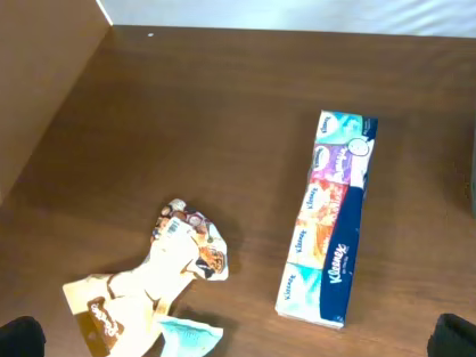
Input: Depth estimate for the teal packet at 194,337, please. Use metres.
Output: approx. 0.429 m
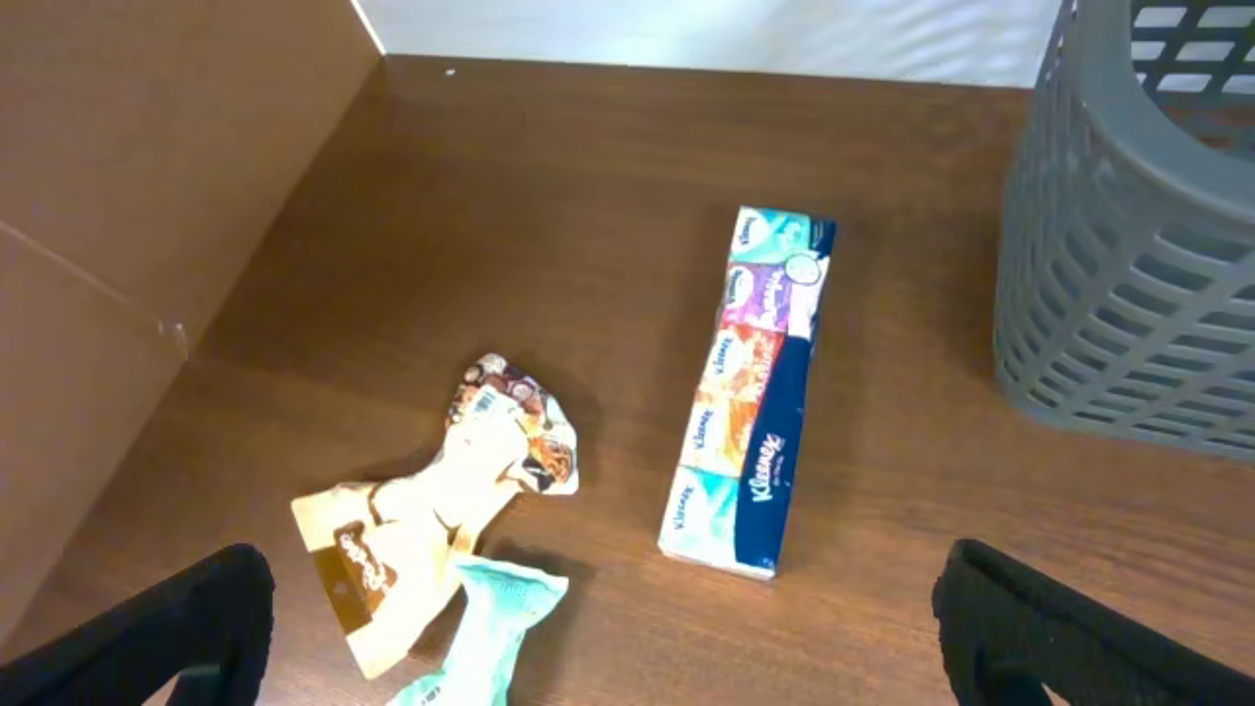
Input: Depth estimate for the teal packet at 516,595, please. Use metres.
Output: approx. 0.428 m
